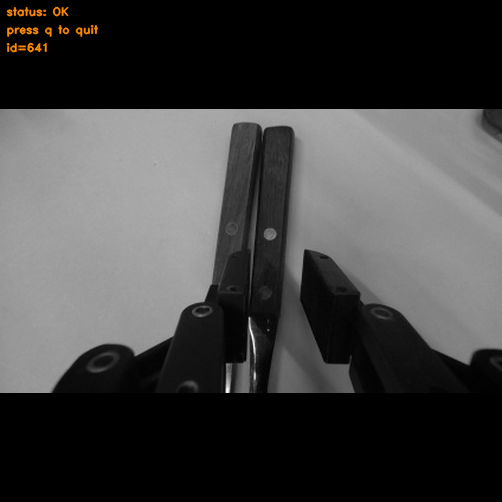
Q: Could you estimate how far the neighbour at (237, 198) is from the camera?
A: 124 millimetres
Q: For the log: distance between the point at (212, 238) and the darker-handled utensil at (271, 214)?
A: 32 millimetres
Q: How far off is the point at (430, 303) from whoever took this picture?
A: 109 millimetres
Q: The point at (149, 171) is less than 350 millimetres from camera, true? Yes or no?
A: yes
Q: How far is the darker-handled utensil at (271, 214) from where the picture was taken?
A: 119 millimetres
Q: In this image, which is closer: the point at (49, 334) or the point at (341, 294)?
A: the point at (341, 294)
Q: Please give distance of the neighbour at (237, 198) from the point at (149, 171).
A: 61 millimetres
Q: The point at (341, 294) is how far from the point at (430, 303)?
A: 68 millimetres
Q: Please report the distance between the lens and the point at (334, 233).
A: 123 millimetres
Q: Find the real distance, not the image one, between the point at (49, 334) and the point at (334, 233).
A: 148 millimetres
